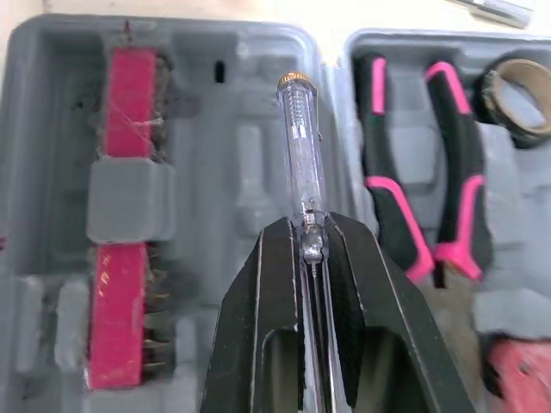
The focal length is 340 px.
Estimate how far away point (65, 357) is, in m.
0.11
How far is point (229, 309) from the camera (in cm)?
6.3
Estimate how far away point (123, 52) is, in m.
0.13
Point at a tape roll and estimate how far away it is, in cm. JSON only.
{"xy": [517, 83], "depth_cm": 15.5}
